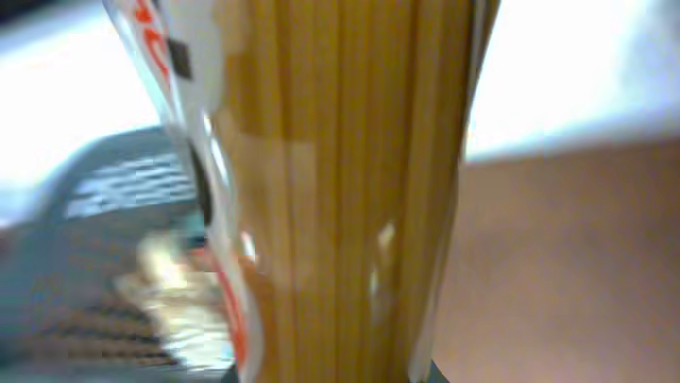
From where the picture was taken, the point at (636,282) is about 18 inches away.
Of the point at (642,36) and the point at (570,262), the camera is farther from the point at (570,262).
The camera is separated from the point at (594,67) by 17 inches.
